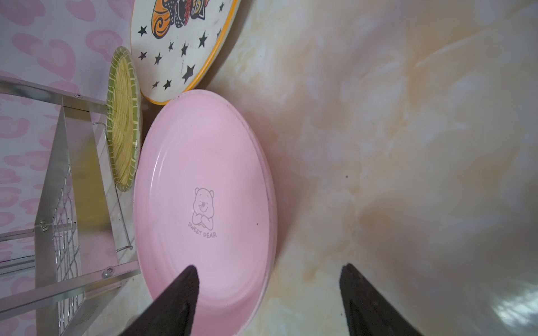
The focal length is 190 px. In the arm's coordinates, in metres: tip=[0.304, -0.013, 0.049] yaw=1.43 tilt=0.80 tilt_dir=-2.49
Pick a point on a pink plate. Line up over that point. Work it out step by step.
Pink plate: pixel (204, 180)
Where the gripper would land: (304, 251)
Gap right in the picture ≈ -0.097 m
Gap up in the picture ≈ 0.045 m
Picture right, in the arm's axes = (cos(yaw), sin(yaw)) = (cos(1.43), sin(1.43)) = (0.140, 0.990)
Picture up, in the arm's axes = (-sin(yaw), cos(yaw)) = (-0.990, 0.140)
Move = gap right × picture right + gap up × picture up = -0.097 × (0.140, 0.990) + 0.045 × (-0.990, 0.140) = (-0.058, -0.090) m
Target = tip + move = (0.304, -0.013) + (-0.058, -0.090) = (0.246, -0.103) m
Length of the move = √((-0.058)² + (-0.090)²) = 0.107 m
Already lined up (within 0.02 m)? 0.107 ≥ 0.02, so no
